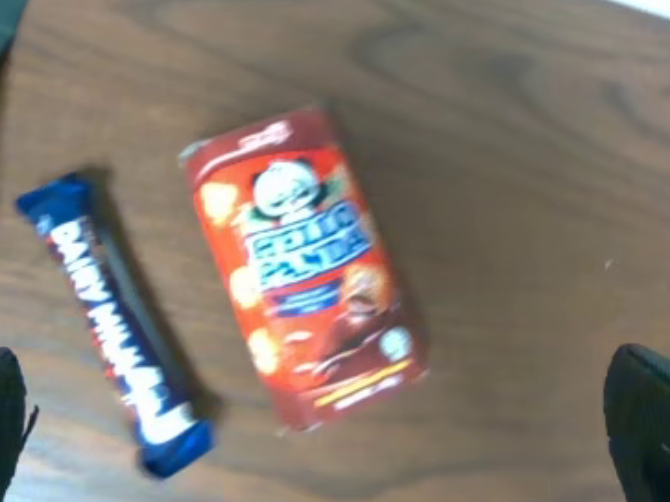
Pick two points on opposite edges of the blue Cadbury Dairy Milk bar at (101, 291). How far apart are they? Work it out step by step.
Actual size: about 14.5 cm
Edges: (50, 184), (186, 464)
Size in the image = sqrt((186 - 50)^2 + (464 - 184)^2) = 311 px
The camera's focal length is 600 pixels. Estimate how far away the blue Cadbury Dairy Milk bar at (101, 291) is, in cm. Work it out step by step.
Depth = focal length * actual size / size in the image = 600 * 14.5 / 311 = 28.0 cm
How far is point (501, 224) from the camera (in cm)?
34.9
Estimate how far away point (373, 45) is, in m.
0.368
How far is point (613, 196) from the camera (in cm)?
36.7
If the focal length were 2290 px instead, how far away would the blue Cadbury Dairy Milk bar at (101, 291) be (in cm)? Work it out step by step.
Depth = focal length * actual size / size in the image = 2290 * 14.5 / 311 = 106.8 cm
